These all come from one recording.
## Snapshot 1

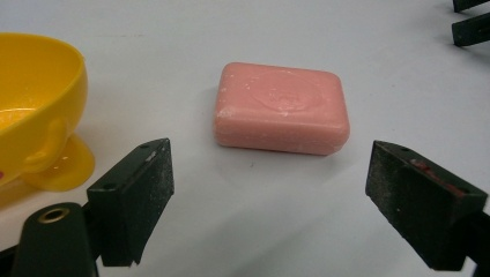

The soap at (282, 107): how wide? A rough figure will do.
7cm
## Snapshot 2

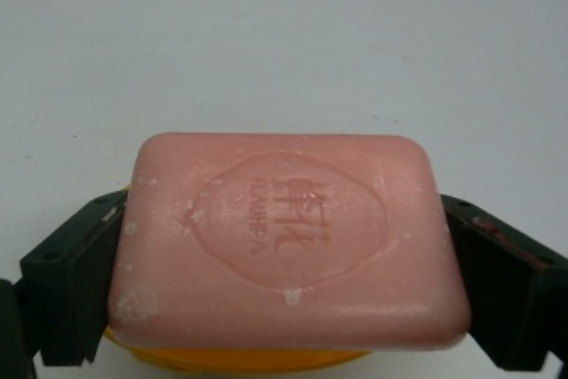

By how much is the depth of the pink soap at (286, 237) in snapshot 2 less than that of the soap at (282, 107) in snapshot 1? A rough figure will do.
7cm
